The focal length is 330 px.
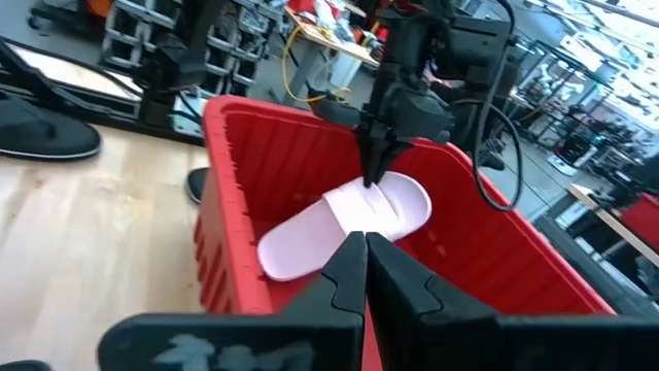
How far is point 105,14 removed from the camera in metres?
1.99

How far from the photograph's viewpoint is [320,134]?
468mm

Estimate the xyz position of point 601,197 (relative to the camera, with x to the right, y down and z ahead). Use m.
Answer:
(1.916, 0.058, 2.351)

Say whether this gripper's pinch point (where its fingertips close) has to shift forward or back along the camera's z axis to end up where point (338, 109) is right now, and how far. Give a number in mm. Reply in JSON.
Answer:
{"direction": "forward", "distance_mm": 275}

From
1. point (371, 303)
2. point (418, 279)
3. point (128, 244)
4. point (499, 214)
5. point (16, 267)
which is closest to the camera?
point (418, 279)

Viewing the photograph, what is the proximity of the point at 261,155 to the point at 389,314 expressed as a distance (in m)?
0.40

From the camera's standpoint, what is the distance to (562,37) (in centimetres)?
533.4

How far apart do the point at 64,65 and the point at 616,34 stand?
6.83 m

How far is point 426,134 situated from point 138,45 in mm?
2070

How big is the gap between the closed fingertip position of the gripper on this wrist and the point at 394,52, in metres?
0.33

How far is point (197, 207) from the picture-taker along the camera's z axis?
0.52m

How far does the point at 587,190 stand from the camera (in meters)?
2.35

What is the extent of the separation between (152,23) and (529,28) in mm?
5872

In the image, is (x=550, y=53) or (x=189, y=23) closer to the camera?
(x=189, y=23)

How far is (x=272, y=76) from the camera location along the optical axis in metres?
3.15

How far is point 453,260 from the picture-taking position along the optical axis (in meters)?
0.57

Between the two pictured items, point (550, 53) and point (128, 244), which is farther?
point (550, 53)

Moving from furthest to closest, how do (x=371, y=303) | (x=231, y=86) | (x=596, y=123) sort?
1. (x=596, y=123)
2. (x=231, y=86)
3. (x=371, y=303)

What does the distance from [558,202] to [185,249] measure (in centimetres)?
263.6

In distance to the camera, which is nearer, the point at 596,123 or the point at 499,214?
the point at 499,214

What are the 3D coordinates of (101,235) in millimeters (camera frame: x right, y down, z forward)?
(-283, 57, 413)

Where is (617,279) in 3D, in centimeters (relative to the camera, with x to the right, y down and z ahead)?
(180.3, 57.0, 209.5)

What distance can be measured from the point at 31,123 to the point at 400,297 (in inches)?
22.23

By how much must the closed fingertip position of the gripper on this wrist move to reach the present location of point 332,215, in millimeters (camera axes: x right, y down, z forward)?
(-8, 18, 345)

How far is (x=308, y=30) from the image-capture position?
2.17m

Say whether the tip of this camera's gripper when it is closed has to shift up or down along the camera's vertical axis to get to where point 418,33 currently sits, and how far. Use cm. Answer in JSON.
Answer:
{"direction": "up", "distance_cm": 19.2}

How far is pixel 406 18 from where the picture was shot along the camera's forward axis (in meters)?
0.37
